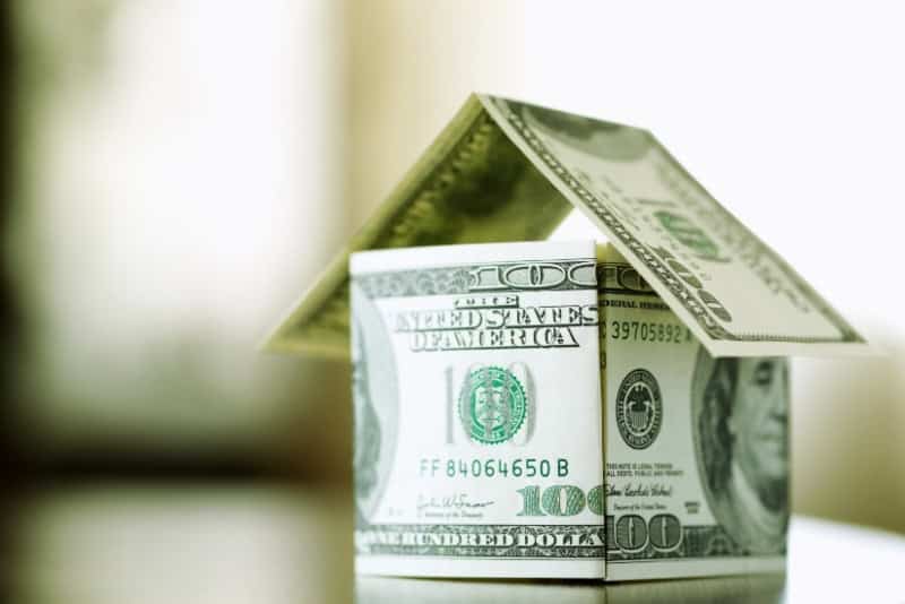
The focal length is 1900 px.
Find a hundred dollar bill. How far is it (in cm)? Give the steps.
Pixel: (615, 199)
Endpoints: (394, 195), (869, 348)
Size in pixels = √((869 − 394)² + (348 − 195)²) = 499 px
True size ≈ 9.9 cm
Depth = focal length × true size ÷ size in pixels = 1900 × 9.9 ÷ 499 = 37.7 cm
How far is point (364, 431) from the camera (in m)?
0.369
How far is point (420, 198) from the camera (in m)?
0.378
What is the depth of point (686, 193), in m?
0.396
